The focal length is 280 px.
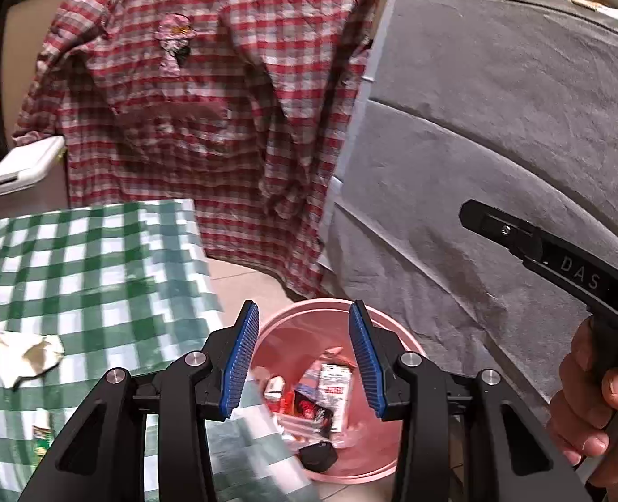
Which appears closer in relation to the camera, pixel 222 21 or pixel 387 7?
pixel 387 7

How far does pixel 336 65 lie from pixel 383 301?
419mm

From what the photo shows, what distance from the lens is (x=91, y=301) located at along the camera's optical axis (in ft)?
0.781

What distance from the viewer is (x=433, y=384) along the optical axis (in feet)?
0.217

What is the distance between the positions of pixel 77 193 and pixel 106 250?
44.9cm

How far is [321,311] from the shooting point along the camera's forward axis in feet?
1.257

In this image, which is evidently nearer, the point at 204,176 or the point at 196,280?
the point at 196,280

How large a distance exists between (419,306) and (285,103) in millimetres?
388

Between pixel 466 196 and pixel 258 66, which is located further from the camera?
pixel 258 66

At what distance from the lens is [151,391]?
0.215 ft

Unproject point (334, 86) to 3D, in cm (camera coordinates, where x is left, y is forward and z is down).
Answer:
(-4.8, 44.4, -30.3)

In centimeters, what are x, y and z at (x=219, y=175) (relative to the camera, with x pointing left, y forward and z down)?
(21.3, 61.9, -18.0)

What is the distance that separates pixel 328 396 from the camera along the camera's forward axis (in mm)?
410

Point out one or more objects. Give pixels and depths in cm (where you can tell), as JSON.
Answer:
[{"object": "counter", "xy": [82, 269], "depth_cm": 26.2}, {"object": "small wrapper", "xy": [44, 436]}, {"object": "plaid shirt", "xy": [216, 116], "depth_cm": 50.5}, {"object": "pink bin", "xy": [389, 324]}, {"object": "crumpled tissue", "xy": [23, 356]}]

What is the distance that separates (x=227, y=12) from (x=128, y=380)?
1.853ft

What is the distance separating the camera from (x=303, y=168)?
1.645 ft

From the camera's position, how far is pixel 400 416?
0.064m

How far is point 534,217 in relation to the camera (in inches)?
8.49
